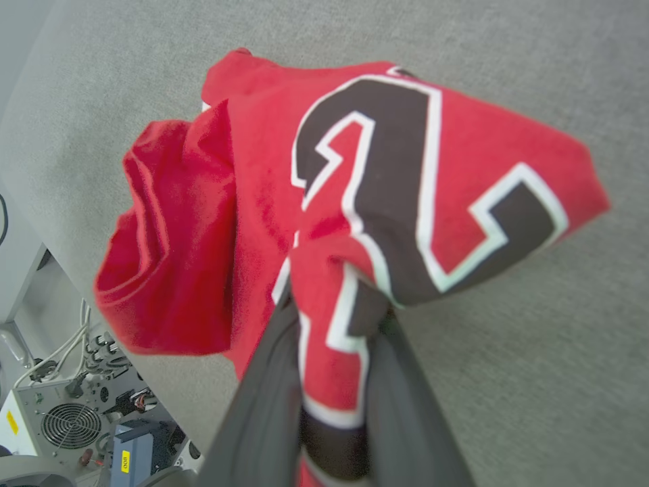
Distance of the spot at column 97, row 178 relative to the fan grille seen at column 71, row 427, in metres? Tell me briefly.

Roughly 0.568 m.

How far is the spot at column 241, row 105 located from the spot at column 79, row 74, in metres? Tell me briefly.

Around 0.326 m, point to point.

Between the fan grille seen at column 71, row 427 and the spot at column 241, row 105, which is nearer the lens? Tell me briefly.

The spot at column 241, row 105, I think.

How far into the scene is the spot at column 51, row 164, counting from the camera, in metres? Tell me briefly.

Close to 0.351 m.

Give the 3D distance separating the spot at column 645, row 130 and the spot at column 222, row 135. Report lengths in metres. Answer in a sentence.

The distance is about 0.174 m.

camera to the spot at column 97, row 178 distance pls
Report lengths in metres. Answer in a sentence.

The depth is 0.296 m.

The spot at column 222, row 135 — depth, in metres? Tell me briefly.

0.154 m or so.

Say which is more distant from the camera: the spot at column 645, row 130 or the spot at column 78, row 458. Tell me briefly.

Farther: the spot at column 78, row 458

